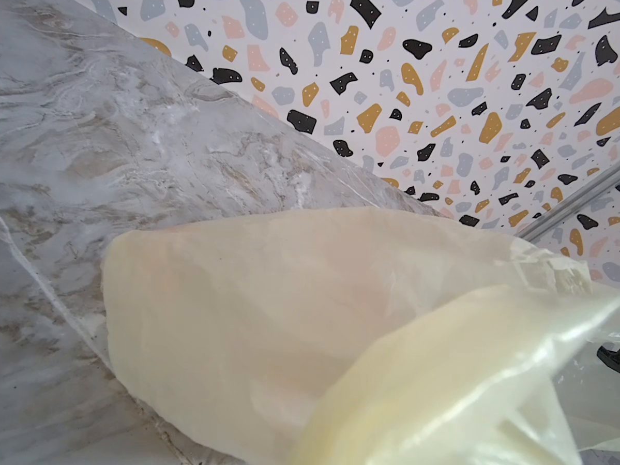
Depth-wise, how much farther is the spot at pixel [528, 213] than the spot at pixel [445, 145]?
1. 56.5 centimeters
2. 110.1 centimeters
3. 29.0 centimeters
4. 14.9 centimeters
4

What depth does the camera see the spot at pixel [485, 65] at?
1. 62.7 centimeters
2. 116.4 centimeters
1

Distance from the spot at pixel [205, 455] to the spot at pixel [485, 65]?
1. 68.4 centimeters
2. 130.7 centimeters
1

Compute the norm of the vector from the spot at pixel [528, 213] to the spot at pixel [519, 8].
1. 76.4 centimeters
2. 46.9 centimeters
2

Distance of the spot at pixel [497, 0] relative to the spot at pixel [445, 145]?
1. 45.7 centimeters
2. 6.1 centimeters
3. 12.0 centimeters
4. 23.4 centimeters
4

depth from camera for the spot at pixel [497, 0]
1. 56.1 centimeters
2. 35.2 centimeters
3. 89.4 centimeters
1

